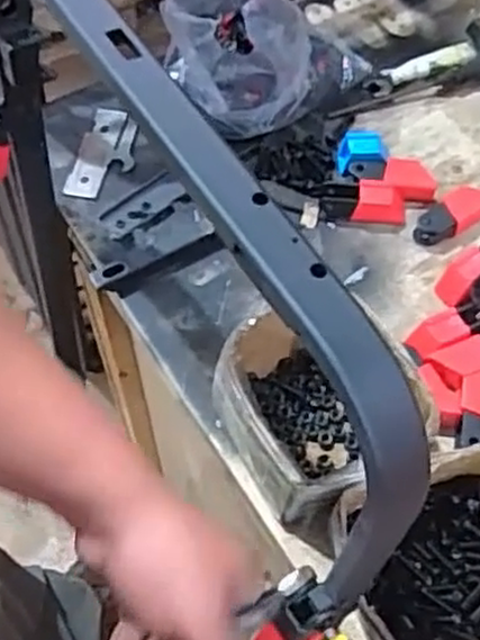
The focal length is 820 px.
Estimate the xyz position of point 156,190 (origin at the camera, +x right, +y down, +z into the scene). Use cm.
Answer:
(-8.3, -12.8, 82.7)

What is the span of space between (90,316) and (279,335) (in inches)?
12.18

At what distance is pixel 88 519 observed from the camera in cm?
41.5

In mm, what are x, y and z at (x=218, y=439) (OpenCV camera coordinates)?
(-18, 102, 695)

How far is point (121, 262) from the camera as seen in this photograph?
0.776m

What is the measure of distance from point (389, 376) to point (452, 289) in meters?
0.407

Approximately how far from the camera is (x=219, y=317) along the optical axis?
77.3 cm

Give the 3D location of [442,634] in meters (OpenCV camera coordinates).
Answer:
(0.144, 0.224, 0.567)

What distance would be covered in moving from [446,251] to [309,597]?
42.6 cm

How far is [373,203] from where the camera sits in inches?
31.44

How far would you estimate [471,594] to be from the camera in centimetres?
59.5

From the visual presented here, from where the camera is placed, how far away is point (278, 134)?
0.870 meters

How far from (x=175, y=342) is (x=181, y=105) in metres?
0.322

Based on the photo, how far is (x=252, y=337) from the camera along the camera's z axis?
68.0 centimetres

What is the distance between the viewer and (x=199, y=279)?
2.567 ft

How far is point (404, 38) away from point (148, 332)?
0.492 meters

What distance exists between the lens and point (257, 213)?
0.407 metres

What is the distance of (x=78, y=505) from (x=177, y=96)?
0.226 metres
